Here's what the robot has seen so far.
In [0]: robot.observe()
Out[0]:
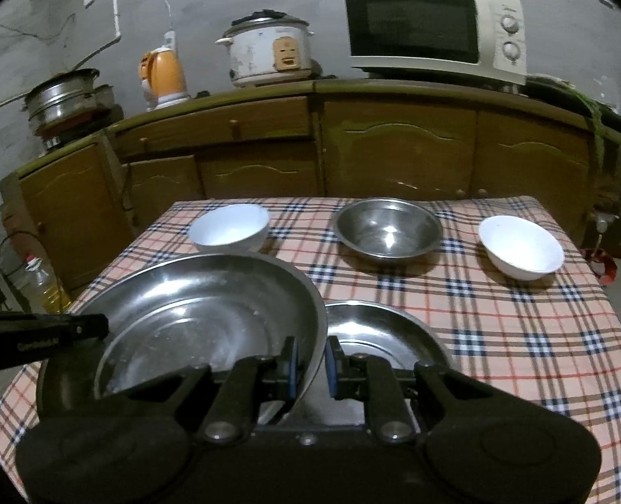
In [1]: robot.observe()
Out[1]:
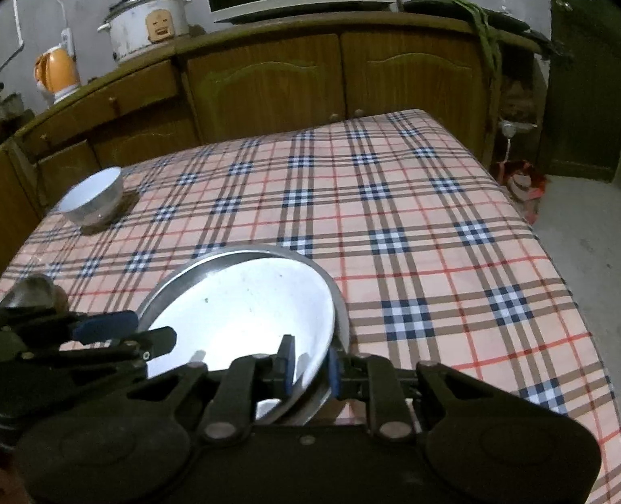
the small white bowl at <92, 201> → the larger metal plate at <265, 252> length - 34.1 centimeters
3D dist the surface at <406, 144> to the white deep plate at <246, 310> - 42.5 centimeters
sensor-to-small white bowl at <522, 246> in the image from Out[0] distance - 41.7 centimeters
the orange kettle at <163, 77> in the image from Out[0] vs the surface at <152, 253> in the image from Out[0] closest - The surface at <152, 253> in the image from Out[0]
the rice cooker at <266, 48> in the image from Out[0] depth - 74.1 centimeters
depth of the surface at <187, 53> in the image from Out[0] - 109.4 centimeters
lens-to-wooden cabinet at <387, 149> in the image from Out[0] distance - 68.2 centimeters
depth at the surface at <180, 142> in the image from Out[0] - 80.4 centimeters
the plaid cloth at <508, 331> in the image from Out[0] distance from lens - 30.9 centimeters
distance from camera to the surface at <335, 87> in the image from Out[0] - 62.8 centimeters
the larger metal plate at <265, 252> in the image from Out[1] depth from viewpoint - 21.6 centimeters
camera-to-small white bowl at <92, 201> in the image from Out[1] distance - 36.2 centimeters
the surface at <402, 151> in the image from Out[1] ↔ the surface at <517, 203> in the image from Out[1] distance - 74.2 centimeters
